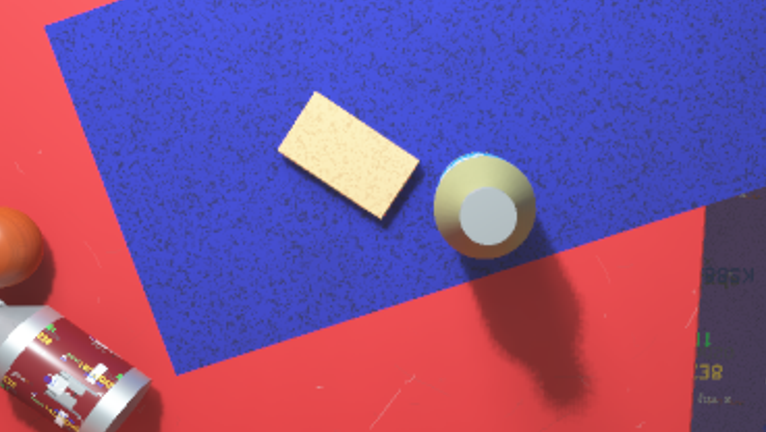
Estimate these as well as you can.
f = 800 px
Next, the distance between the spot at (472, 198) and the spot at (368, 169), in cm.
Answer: 15.9
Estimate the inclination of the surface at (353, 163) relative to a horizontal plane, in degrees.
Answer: 0
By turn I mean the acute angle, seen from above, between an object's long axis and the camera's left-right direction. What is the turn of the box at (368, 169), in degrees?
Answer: 33
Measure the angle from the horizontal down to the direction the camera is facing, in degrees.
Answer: 82
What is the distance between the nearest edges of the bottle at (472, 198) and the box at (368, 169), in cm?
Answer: 1.8
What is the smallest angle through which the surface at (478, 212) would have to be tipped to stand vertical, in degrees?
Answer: 90
